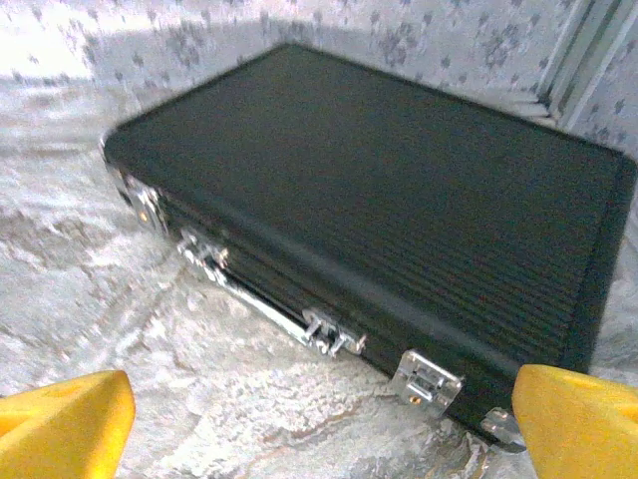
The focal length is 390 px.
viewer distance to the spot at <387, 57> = 42.9 cm
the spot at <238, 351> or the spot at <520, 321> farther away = The spot at <238, 351>
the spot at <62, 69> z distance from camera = 43.1 cm
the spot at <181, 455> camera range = 19.0 cm
